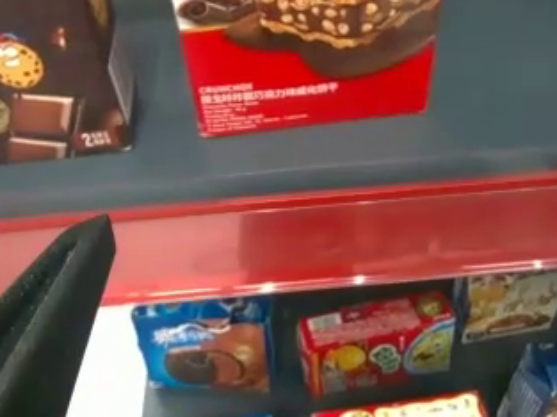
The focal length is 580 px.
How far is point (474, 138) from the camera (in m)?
0.27
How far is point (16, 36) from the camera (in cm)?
24.7
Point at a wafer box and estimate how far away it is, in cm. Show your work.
Location: (306, 18)
Edge pixels: (182, 40), (433, 40)
Size in pixels = 433 - 182 = 251 px
Actual size ≈ 10.9 cm
Depth = focal length × actual size / size in pixels = 580 × 10.9 / 251 = 25.2 cm
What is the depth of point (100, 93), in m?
0.27
